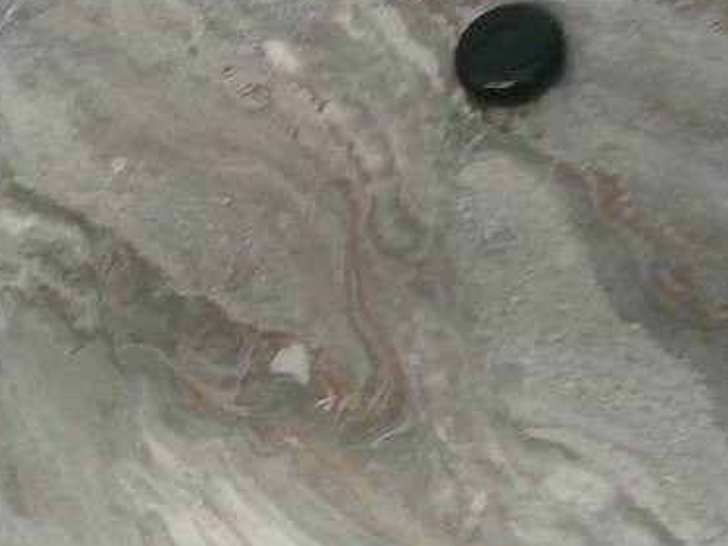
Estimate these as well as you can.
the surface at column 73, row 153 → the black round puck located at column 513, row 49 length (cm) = 27
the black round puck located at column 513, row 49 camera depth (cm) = 35
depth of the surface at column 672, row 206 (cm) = 32
